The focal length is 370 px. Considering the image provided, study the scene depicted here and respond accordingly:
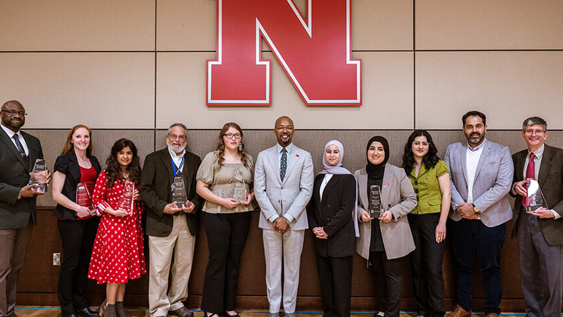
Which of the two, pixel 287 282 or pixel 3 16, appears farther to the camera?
pixel 3 16

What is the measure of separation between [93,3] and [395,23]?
3.21 metres

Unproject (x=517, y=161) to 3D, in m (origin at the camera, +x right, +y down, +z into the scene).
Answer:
(2.15, 0.03, 3.37)

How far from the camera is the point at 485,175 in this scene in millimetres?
3309

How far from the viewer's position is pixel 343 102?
379cm

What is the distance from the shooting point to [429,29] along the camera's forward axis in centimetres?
382

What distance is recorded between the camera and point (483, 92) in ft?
12.5

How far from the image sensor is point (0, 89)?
3866 mm

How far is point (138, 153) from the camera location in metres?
3.84

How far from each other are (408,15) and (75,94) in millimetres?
3614

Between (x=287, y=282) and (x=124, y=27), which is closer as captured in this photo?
(x=287, y=282)

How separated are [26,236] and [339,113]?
3.12 m

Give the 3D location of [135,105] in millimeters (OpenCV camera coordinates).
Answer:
(-1547, -565, 3859)

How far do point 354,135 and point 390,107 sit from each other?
0.48 metres

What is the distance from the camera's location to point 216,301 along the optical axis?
3298 mm

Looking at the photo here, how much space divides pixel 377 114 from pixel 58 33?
349cm

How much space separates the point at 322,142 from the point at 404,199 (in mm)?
995

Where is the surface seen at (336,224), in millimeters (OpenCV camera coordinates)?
(467, 555, 3141)

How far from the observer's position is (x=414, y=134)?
3.42 metres

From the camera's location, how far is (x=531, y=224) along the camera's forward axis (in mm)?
3194
